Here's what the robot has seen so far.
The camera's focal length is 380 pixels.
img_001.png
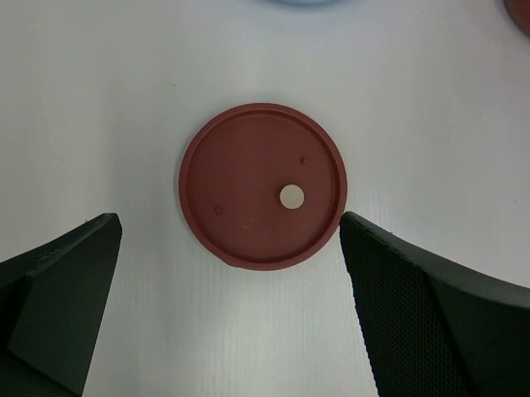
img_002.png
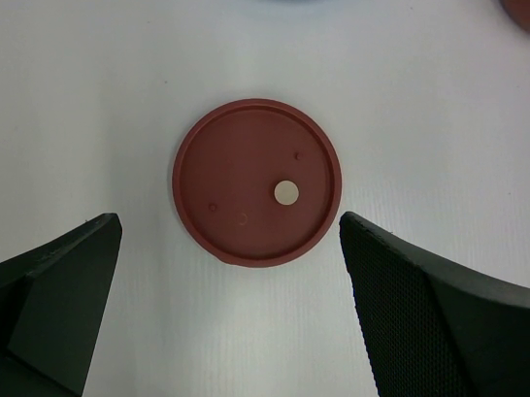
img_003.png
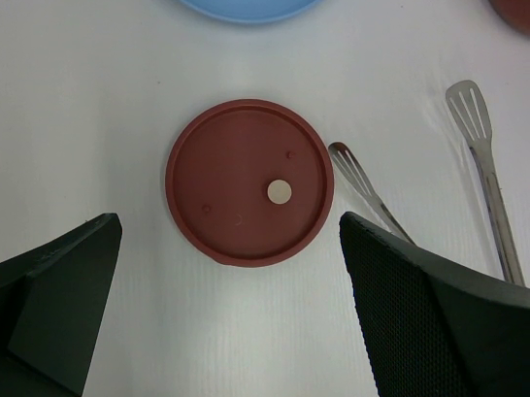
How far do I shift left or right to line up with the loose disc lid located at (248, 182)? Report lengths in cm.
right: 1.9cm
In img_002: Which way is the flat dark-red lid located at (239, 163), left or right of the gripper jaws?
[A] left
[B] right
[B] right
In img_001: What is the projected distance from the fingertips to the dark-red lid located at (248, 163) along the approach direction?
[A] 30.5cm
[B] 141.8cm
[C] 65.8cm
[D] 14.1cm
[D] 14.1cm
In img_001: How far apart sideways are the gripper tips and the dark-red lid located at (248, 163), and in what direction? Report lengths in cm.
right: 1.9cm
